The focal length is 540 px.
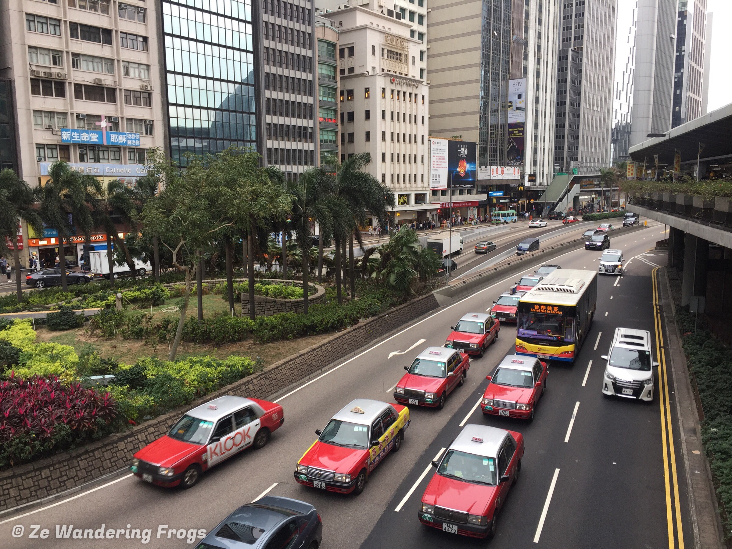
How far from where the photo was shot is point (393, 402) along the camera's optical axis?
1866 cm

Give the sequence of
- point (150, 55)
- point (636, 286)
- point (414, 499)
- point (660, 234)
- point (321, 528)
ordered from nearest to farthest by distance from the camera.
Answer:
point (321, 528)
point (414, 499)
point (636, 286)
point (150, 55)
point (660, 234)

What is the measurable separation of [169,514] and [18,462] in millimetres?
3854

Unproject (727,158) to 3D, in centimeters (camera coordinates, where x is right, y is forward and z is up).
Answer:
(2374, 3519, 763)

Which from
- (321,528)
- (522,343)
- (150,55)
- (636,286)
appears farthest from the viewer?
(150,55)

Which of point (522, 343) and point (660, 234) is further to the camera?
point (660, 234)

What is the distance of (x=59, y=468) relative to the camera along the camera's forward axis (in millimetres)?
12844

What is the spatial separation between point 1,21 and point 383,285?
148ft

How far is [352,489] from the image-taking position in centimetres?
1227

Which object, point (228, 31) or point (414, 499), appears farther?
point (228, 31)

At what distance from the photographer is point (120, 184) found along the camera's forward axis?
120 feet

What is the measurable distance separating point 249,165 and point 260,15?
5584cm

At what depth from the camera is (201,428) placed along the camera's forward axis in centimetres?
1367

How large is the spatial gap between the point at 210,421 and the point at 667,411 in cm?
1433

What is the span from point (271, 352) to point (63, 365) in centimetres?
759

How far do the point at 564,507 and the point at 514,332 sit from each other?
52.8 ft

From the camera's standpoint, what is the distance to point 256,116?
70938mm

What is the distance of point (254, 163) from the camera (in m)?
23.8

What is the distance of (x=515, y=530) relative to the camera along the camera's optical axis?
440 inches

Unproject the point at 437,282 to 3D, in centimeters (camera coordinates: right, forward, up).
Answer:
(486, 3641, -55)

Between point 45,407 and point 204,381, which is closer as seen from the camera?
point 45,407

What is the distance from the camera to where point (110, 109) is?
55.6 m

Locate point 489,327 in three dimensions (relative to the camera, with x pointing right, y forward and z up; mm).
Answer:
(5716, 24812, -2466)
